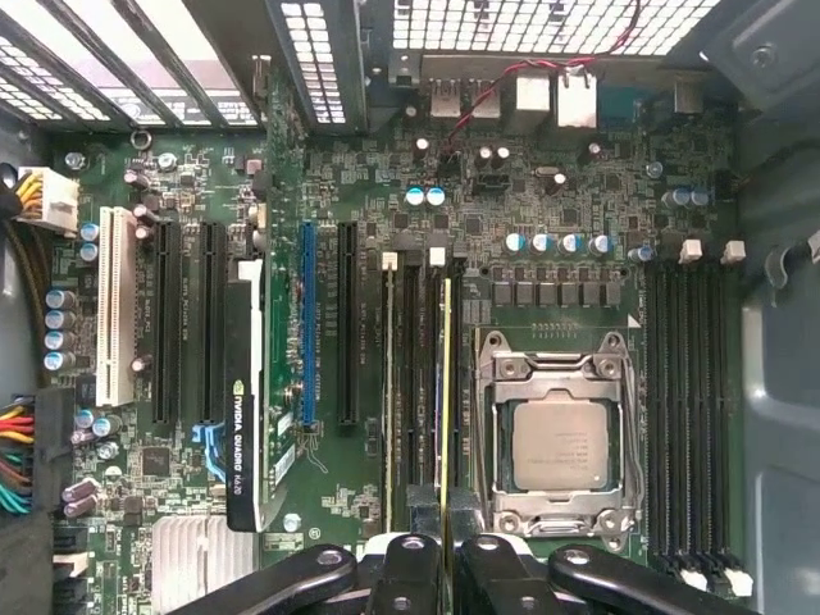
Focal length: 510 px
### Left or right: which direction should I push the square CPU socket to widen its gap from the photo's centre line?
right

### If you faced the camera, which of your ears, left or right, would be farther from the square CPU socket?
right

